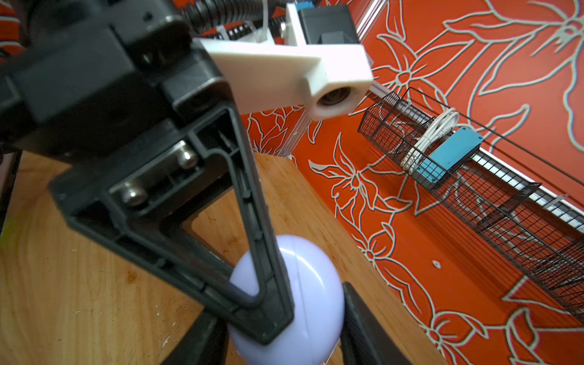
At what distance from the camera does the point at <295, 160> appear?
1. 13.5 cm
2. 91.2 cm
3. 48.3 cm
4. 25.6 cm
2

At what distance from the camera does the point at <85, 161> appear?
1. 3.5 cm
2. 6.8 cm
2

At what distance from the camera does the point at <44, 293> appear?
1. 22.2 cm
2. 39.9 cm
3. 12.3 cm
1

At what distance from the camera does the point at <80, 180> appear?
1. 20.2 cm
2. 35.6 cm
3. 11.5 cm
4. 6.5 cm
4

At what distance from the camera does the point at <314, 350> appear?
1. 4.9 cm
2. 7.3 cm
2

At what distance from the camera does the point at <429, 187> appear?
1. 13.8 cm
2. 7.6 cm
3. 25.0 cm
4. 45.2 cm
4

